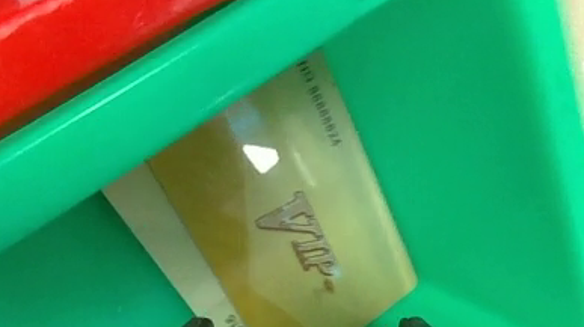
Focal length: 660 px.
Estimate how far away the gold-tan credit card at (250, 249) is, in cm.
18.4
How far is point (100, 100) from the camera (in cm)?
8.1
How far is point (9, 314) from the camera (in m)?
0.156
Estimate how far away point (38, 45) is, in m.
0.078
